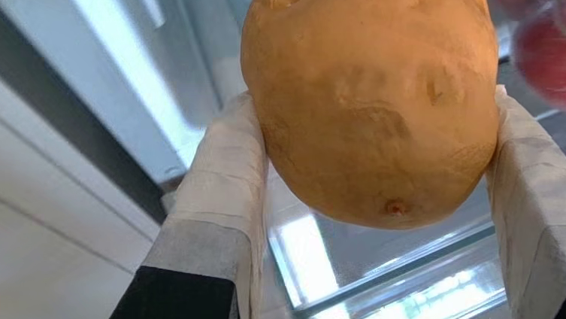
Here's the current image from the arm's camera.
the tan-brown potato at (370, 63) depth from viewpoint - 3.6 inches
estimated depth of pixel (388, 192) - 3.9 inches
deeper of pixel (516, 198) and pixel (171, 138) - pixel (171, 138)
